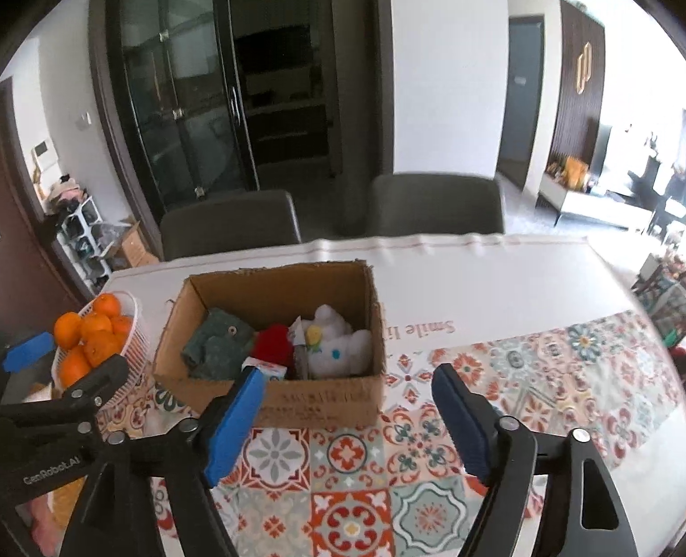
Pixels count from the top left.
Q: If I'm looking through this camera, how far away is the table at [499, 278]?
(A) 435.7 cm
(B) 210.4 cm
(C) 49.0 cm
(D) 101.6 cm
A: (C) 49.0 cm
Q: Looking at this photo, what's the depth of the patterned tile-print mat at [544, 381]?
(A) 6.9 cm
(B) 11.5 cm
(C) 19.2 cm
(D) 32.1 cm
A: (D) 32.1 cm
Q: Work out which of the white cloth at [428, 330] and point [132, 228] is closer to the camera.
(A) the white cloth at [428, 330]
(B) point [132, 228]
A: (A) the white cloth at [428, 330]
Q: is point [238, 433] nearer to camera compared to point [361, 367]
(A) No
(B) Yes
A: (B) Yes
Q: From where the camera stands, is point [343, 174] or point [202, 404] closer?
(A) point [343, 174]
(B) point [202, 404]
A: (B) point [202, 404]
